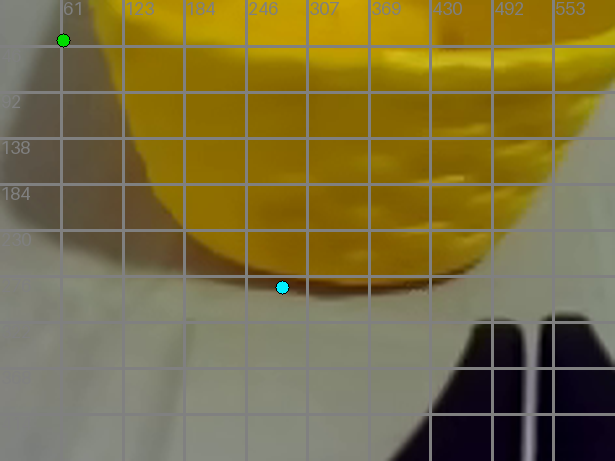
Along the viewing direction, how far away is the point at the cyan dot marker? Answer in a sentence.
The range from the camera to the point at the cyan dot marker is 379 millimeters.
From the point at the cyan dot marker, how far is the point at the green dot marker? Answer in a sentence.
The segment joining the point at the cyan dot marker and the point at the green dot marker has a length of 192 millimeters.
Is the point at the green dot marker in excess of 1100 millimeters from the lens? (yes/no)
no
